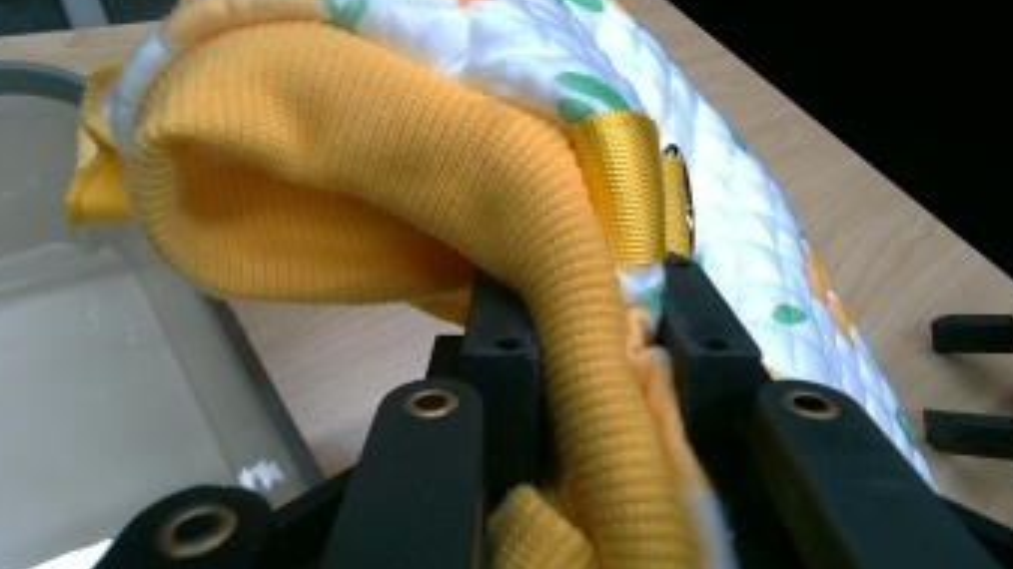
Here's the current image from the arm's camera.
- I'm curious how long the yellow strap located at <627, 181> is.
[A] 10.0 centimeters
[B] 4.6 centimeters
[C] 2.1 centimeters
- C
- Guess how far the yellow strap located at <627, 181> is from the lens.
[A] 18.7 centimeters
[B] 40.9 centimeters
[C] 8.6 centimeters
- C
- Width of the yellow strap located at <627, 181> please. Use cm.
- 1.0 centimeters
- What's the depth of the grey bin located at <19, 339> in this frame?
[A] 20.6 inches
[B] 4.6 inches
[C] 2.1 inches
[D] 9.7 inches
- D
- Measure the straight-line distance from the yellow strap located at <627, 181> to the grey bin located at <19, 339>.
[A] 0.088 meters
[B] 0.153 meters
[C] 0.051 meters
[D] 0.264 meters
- D
